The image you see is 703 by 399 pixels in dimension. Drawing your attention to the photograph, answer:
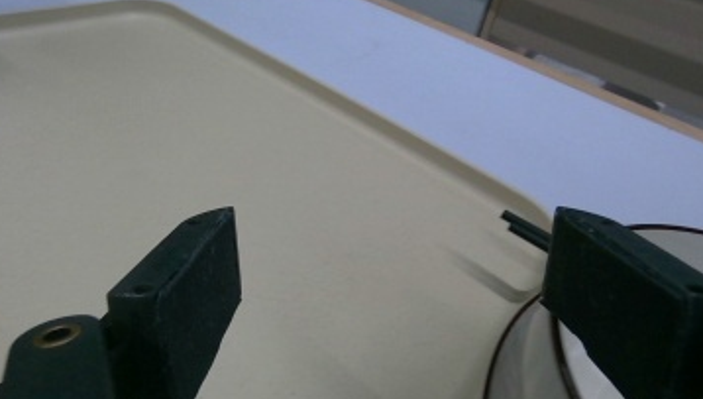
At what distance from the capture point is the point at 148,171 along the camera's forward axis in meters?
0.210

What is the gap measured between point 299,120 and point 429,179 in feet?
0.292

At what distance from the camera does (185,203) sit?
19.7cm

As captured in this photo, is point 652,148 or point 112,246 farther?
point 652,148

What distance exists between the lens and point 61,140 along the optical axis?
8.58 inches

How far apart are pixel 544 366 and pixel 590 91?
1.289 ft

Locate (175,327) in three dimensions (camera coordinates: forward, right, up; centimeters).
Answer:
(6.5, -2.7, -2.0)

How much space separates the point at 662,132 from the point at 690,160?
4.1 cm

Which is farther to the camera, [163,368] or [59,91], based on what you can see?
[59,91]

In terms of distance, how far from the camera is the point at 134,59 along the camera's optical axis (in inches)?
11.63

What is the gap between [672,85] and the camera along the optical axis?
1122 millimetres

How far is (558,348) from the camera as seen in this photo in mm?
79

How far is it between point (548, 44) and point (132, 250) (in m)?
1.425

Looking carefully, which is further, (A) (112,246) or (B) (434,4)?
(B) (434,4)

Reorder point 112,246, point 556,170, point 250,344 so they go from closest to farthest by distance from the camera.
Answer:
point 250,344 < point 112,246 < point 556,170

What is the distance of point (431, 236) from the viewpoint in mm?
206

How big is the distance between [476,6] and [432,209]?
1.280 meters

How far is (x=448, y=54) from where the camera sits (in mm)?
405

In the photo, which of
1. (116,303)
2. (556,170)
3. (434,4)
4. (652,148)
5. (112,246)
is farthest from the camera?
(434,4)

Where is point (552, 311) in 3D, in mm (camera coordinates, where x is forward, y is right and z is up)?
(92, 44, -25)

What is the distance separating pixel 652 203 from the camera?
0.866ft

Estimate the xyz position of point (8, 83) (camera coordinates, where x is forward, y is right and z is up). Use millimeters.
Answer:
(248, -199, 67)

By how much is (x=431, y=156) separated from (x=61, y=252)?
18.8cm
